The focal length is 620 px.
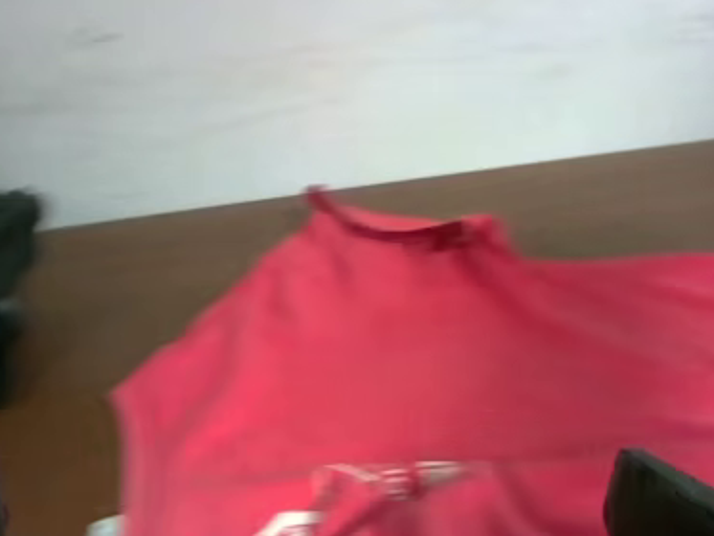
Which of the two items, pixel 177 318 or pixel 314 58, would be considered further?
pixel 314 58

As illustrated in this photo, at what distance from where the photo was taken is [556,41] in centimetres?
62.9

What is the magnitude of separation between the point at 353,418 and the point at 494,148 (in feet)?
1.34

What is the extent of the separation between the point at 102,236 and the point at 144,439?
28.8 centimetres

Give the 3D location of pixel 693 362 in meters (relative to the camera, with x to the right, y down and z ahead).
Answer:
(0.199, 0.056, 0.383)

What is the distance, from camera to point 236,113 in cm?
57.8

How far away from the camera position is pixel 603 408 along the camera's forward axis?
355 millimetres

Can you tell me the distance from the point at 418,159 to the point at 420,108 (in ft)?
0.18

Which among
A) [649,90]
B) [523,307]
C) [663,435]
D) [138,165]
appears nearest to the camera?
[663,435]

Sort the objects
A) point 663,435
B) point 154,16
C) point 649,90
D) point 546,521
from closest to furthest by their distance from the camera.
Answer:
point 546,521
point 663,435
point 154,16
point 649,90

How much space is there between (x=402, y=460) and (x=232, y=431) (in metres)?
0.10

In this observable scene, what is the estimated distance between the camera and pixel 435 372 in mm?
385

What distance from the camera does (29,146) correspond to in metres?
0.54

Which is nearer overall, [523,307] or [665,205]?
[523,307]

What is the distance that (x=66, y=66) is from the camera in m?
0.52

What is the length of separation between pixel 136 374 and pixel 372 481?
0.561 ft

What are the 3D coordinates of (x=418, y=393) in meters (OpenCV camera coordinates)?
(0.035, 0.074, 0.370)

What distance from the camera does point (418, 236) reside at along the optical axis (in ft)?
1.71

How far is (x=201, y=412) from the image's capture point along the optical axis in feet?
1.16

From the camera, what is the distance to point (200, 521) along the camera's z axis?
293mm

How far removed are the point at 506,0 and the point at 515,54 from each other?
0.173 feet

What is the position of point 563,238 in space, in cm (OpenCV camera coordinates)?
(17.3, -2.5, 53.7)

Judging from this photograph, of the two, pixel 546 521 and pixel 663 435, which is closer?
pixel 546 521
